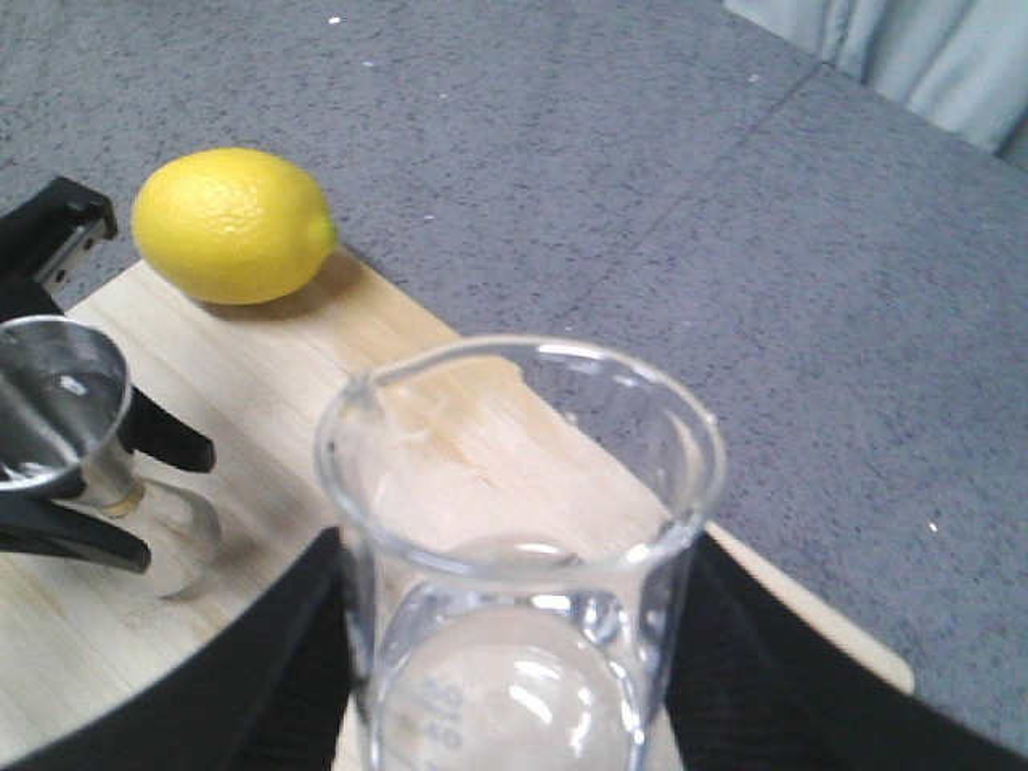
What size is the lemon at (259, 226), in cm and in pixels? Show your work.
True size ≈ 8.0 cm
Edge pixels: (132, 226), (333, 226)
Apparent size = 333 - 132 = 201 px
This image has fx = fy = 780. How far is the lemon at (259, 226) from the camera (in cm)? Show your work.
Depth = focal length * true size / apparent size = 780 * 8.0 / 201 = 31.0 cm
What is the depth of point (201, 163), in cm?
31.8
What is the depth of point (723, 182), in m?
0.450
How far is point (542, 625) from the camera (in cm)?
12.4
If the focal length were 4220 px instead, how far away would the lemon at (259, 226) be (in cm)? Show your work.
Depth = focal length * true size / apparent size = 4220 * 8.0 / 201 = 168.0 cm
